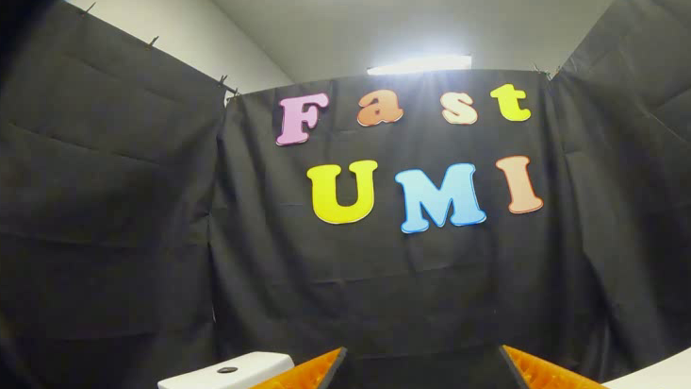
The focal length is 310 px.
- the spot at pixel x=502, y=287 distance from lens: 1.0m
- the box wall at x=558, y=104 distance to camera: can't see any box wall
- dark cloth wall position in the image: x=404, y=295
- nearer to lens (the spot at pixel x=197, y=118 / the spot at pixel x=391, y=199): the spot at pixel x=391, y=199
